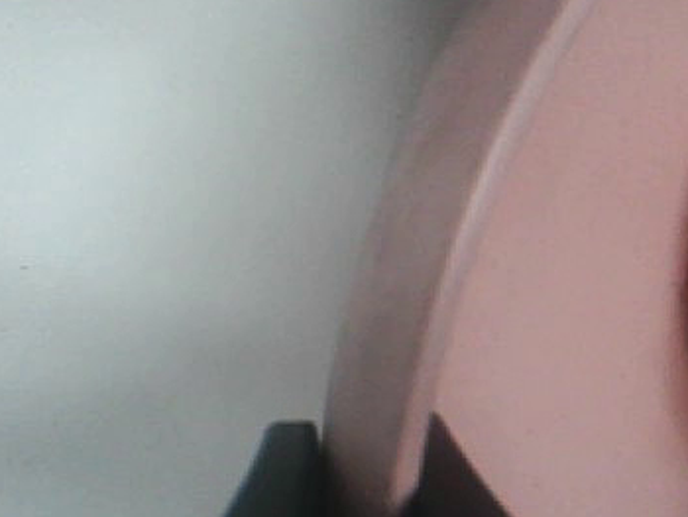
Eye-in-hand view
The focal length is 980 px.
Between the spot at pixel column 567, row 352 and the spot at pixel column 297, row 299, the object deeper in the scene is the spot at pixel column 297, row 299.
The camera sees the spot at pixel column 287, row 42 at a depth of 20.1 centimeters.
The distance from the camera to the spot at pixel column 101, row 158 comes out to 18.3 centimeters.
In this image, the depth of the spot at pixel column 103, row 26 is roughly 17.8 centimeters.
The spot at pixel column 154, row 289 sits 19.7 centimeters from the camera.
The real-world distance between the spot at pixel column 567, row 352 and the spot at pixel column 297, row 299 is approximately 8.3 centimeters.
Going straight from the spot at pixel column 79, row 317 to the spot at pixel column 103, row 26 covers 5.5 centimeters.
